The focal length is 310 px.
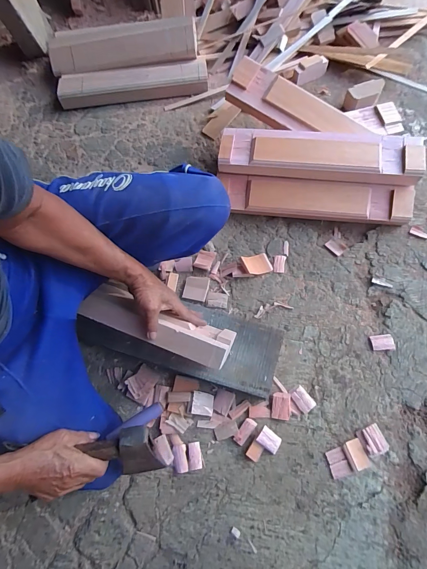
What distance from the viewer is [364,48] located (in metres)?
0.991

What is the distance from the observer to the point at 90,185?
49.6 centimetres

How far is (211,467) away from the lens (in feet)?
2.086

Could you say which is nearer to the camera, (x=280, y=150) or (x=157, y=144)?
(x=280, y=150)

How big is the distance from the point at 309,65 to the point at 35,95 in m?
0.951

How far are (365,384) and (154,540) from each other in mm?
530

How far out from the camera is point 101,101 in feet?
3.403

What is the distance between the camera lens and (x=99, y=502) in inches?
24.82

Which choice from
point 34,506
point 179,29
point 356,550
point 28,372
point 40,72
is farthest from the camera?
point 40,72

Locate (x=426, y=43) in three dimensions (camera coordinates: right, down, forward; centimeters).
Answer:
(75.0, -84.8, 108.5)

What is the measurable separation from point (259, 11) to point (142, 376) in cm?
121.3

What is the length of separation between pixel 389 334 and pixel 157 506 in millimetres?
619

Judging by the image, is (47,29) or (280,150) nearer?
(280,150)

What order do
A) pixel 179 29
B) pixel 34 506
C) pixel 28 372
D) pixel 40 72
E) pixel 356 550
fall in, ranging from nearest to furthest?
pixel 28 372 < pixel 356 550 < pixel 34 506 < pixel 179 29 < pixel 40 72

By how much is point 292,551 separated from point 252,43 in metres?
1.395

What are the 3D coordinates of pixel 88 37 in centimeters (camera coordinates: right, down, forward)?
(-41.5, -81.9, 102.2)

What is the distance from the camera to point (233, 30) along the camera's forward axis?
1071 millimetres

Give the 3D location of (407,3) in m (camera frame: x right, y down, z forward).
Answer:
(0.667, -0.966, 1.060)

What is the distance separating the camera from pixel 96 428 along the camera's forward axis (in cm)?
55.2

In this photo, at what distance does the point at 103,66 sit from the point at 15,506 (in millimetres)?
1250

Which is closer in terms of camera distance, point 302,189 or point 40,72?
point 302,189

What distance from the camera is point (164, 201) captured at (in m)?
0.503

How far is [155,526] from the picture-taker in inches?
23.89
